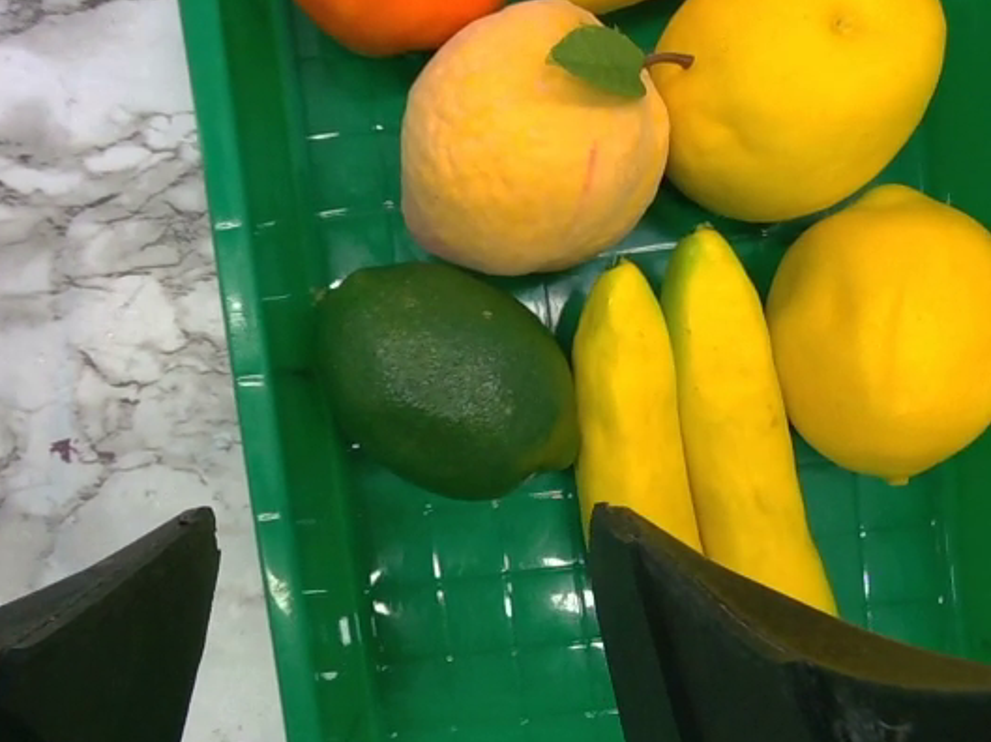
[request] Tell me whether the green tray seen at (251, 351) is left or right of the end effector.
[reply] Left.
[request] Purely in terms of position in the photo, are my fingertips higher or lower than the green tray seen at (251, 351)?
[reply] Lower.
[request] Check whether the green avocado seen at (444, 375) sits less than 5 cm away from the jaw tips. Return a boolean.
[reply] False
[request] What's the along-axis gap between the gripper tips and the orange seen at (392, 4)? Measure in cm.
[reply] ~14.1 cm.
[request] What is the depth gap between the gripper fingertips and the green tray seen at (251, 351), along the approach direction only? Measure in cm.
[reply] ~6.9 cm.
